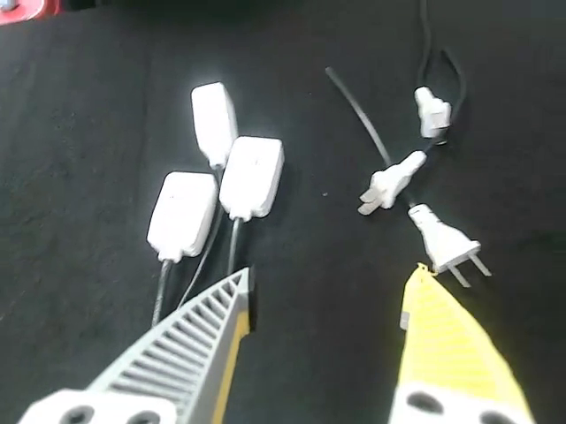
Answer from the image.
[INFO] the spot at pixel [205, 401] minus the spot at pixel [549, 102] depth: -18 cm.
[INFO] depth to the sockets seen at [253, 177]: 24 cm.
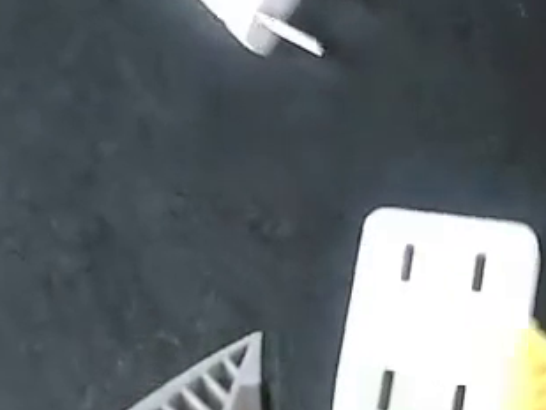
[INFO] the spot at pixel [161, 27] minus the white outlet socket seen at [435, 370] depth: 5 cm.
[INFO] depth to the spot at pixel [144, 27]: 19 cm.
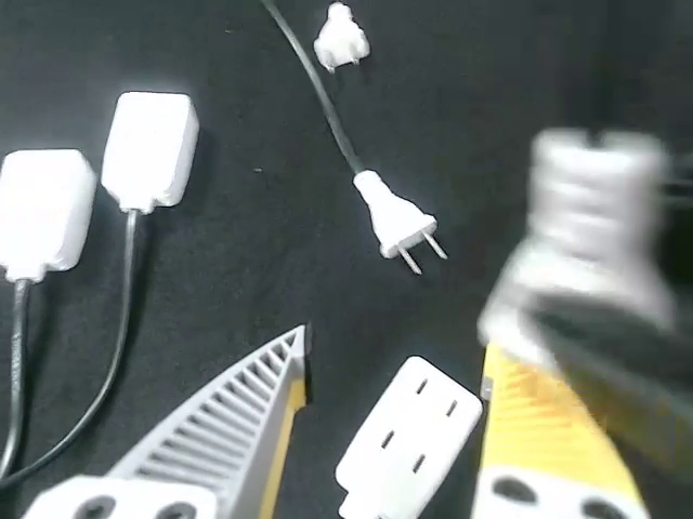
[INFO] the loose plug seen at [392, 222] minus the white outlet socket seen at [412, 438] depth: 3 cm.
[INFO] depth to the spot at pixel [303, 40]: 26 cm.
